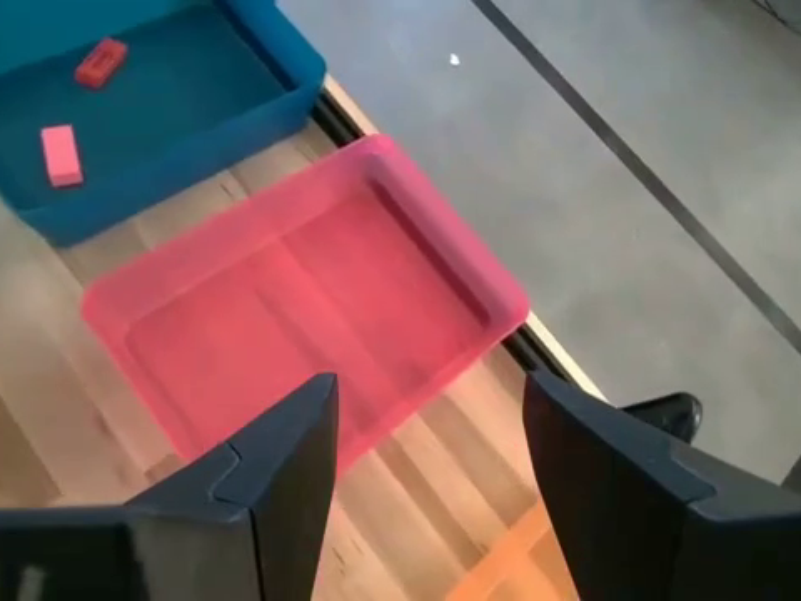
Question: Would the centre of the photo get closer to the pink eraser if the pink eraser were nudged slightly leftward?
Answer: no

Question: After a horizontal flip of this photo, the gripper would be on which side of the pink eraser: left or right?
Answer: left

Question: Which side edge of the image, right or left, would the blue bin at 207,94 reach if pushed sideways along the longest route out?
Answer: right

